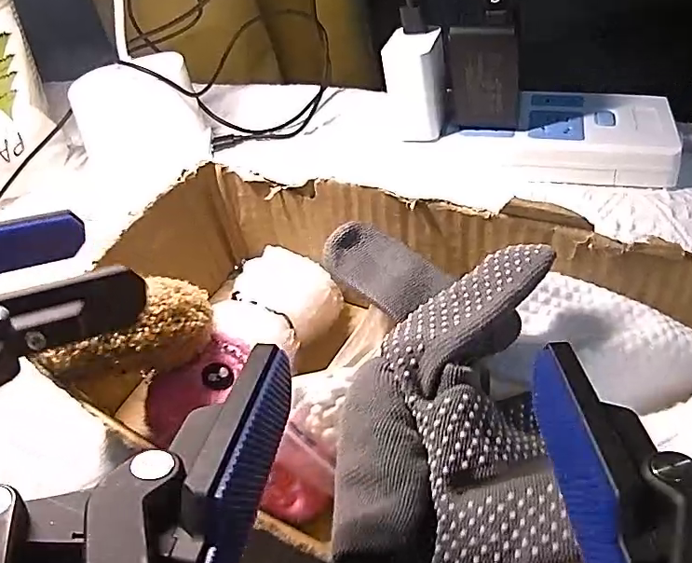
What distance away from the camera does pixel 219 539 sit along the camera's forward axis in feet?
0.247

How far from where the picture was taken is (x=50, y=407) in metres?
0.261

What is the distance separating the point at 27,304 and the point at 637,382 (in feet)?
0.591

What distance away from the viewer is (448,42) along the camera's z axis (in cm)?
29.6

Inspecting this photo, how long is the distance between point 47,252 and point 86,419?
3.89 inches

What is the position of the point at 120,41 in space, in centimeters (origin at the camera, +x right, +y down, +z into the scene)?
(-16.4, -16.3, 35.9)

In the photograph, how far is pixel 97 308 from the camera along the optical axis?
0.156 metres

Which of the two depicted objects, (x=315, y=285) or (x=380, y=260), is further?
(x=315, y=285)

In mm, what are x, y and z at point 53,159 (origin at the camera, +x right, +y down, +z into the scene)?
(-240, -90, 416)

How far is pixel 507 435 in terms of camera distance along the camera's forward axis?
5.90 inches

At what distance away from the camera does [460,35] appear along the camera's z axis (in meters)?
0.288

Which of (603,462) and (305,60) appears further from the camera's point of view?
(305,60)

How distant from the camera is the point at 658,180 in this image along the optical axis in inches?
11.51

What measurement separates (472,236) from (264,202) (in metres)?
0.100

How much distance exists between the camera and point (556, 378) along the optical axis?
10.6 cm

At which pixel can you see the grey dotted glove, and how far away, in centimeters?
(457, 426), 14.8 centimeters

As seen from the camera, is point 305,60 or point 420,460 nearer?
point 420,460

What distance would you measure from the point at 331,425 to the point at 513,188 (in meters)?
0.194
